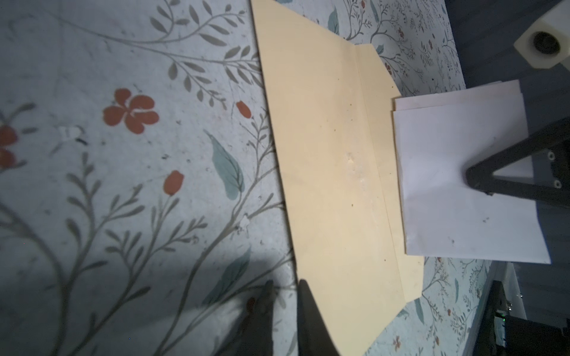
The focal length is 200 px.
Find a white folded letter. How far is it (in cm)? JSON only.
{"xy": [447, 191], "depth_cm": 16.9}
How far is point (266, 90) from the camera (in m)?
0.114
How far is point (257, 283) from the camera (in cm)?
9.6
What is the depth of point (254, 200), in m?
0.102
